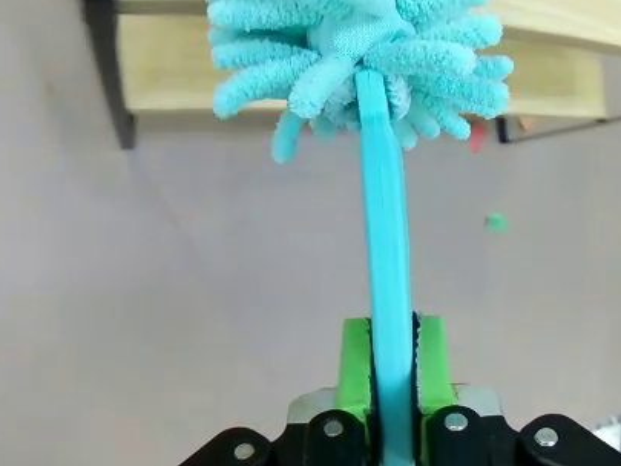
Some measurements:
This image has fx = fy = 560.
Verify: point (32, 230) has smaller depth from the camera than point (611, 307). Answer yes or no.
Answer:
yes
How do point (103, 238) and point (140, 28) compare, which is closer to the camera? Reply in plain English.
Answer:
Point (140, 28).
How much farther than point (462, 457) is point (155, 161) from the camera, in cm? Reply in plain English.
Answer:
Just about 39.8 cm.
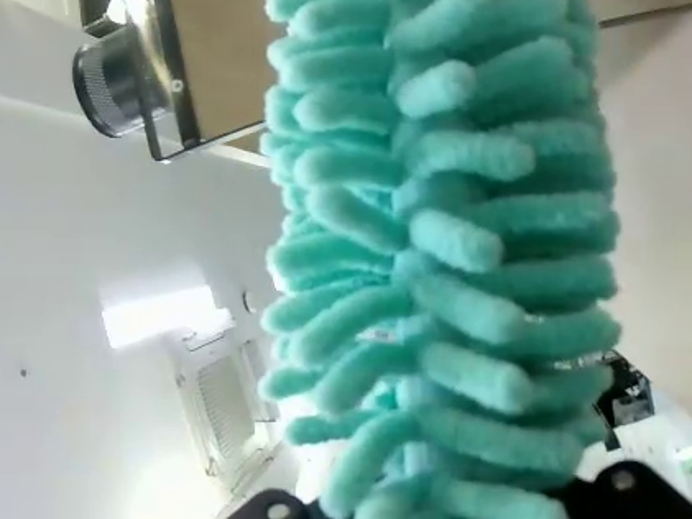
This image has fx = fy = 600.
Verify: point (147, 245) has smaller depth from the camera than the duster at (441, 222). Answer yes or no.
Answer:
no
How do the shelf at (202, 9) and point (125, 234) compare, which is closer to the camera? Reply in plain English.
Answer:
The shelf at (202, 9).
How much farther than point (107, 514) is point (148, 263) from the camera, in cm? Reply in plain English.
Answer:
Just about 82.9 cm.
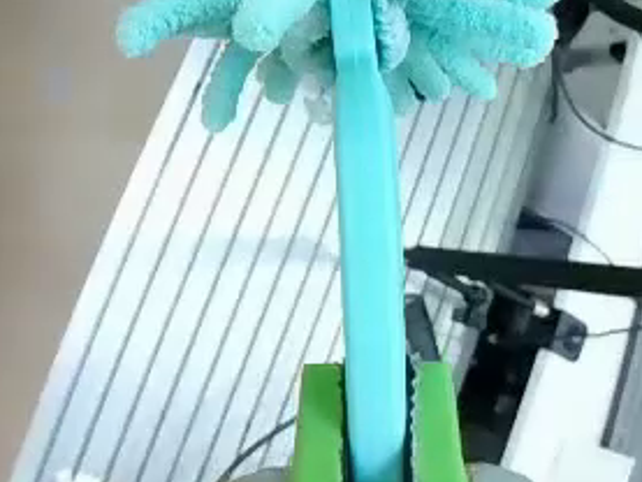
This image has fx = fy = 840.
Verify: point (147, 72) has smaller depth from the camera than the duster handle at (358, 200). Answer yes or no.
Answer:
no
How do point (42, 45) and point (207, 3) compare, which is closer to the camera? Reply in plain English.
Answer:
Point (207, 3).
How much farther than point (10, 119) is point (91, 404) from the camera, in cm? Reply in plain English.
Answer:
Just about 19.6 cm.
